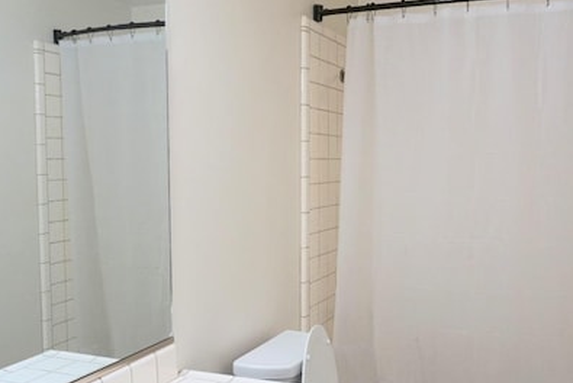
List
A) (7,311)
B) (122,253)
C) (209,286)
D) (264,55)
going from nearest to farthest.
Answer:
(7,311) < (122,253) < (209,286) < (264,55)

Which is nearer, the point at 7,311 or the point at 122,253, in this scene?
the point at 7,311

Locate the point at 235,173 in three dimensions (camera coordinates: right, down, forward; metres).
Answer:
(-0.18, -0.06, 2.08)

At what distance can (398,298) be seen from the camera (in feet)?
8.52

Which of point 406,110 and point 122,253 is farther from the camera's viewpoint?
point 406,110

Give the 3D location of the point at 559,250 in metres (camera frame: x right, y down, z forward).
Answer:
(1.15, 0.25, 2.33)

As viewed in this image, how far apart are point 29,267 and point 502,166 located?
1846mm

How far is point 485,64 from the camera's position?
241 cm

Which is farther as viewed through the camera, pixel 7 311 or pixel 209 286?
pixel 209 286

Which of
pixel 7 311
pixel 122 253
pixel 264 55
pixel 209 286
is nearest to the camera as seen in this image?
pixel 7 311

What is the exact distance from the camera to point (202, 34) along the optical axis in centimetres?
188

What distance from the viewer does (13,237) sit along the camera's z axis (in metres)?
1.32

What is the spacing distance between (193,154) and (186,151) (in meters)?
0.04

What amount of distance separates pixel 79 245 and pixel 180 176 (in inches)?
15.8

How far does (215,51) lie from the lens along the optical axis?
6.38ft

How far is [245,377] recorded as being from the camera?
1821 mm

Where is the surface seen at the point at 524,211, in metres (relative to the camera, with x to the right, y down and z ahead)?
(1.01, 0.08, 2.37)

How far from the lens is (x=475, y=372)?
2495 mm

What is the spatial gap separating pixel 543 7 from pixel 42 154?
6.47 ft

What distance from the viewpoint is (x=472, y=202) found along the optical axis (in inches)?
96.7

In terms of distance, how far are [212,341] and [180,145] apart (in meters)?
0.66

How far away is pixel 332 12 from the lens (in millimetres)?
2619

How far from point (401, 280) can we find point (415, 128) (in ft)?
2.27
